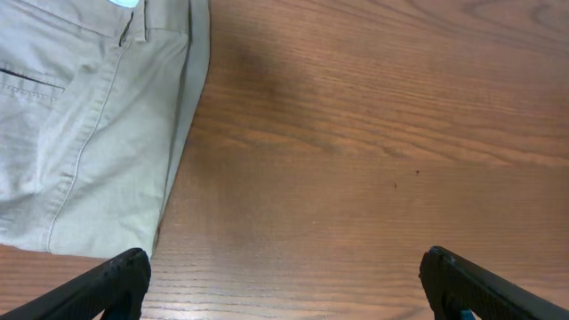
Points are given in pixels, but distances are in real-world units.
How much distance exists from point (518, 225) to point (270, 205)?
0.344 metres

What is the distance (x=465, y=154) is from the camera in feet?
1.280

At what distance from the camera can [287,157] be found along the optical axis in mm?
332

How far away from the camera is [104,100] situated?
0.839ft

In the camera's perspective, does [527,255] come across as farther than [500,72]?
No

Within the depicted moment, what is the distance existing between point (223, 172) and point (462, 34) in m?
0.405

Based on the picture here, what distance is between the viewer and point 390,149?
365 millimetres

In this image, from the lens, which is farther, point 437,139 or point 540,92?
point 540,92

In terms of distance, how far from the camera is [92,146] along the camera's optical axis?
24.8 cm

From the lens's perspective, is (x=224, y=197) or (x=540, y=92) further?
(x=540, y=92)

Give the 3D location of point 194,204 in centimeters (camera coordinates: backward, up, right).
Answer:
(-30.0, -4.6, -9.6)

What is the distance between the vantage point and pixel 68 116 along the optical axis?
0.830 feet

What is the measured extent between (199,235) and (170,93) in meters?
0.143

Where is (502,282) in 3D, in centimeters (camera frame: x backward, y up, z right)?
(-6.7, -2.9, 5.1)

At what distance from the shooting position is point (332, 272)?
0.320 meters

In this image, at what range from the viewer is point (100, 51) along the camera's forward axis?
277mm

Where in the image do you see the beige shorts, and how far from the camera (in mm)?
(80, 133), 250 mm

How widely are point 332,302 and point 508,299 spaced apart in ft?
0.930
